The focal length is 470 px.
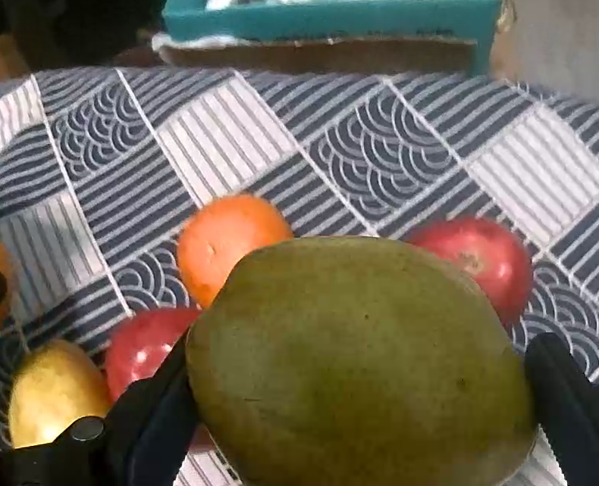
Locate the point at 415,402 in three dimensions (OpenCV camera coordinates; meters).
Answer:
(0.020, 0.029, 0.078)

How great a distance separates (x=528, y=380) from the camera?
9.3 cm

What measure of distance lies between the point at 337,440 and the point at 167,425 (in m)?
0.03

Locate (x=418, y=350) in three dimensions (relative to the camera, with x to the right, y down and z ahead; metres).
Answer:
(0.021, 0.020, 0.081)

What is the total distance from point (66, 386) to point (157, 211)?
13.6cm

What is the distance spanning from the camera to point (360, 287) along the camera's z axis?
0.09 metres

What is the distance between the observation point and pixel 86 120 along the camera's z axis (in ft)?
1.07

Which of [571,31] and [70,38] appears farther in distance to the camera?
[571,31]

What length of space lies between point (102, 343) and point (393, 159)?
209 millimetres

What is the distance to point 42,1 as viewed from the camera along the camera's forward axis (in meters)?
0.51

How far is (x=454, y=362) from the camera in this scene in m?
0.08

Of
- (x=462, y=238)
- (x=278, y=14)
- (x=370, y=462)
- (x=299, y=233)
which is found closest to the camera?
(x=370, y=462)

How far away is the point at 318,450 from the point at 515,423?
41 millimetres

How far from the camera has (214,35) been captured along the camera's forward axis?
44.0 centimetres

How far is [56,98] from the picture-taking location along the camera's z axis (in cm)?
33.6

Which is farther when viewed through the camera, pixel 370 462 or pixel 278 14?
pixel 278 14

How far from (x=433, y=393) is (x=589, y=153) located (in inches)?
10.05

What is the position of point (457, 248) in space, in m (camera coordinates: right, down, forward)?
(0.070, 0.003, 0.200)

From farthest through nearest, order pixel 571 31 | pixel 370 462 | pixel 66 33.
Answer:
pixel 571 31, pixel 66 33, pixel 370 462

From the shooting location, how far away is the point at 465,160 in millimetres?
274

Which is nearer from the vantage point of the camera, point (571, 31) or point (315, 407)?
point (315, 407)

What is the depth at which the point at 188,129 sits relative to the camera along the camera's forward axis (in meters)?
0.31
